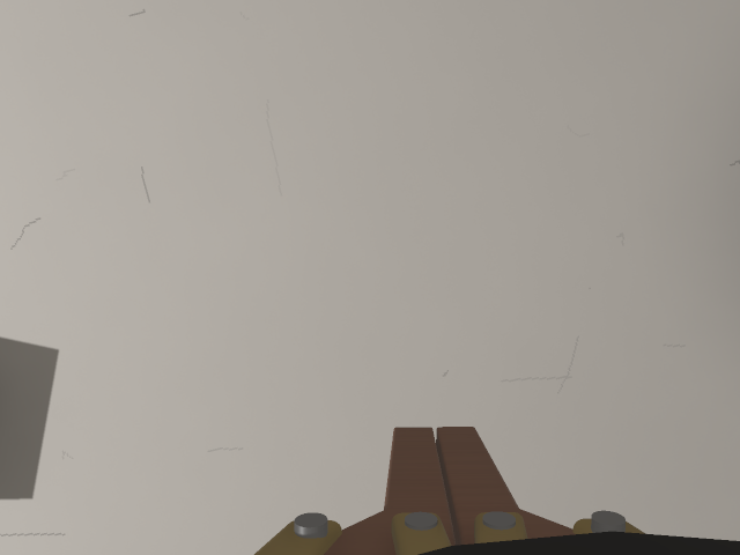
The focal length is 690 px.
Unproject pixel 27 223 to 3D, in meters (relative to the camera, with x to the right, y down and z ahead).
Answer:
(-0.118, -0.019, 0.243)

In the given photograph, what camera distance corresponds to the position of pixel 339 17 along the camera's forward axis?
232 mm

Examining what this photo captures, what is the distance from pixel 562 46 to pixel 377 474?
6.34 inches

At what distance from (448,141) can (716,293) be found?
0.350 ft

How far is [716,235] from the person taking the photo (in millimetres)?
233

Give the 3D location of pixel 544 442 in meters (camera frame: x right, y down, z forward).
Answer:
(0.062, 0.058, 0.242)

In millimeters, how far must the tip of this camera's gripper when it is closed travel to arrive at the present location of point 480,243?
109

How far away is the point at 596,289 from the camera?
0.237 meters

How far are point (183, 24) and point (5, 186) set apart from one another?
0.272ft

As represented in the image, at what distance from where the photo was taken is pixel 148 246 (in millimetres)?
242

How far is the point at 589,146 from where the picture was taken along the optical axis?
0.232m

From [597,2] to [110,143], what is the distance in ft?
0.562

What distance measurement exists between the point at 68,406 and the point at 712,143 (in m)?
0.241

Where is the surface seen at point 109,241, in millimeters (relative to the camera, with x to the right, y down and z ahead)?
(-90, -13, 242)

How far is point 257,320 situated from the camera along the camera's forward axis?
242 millimetres

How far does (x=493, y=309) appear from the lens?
0.239 m

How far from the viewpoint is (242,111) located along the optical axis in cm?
23.6

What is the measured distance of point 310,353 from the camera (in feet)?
0.795
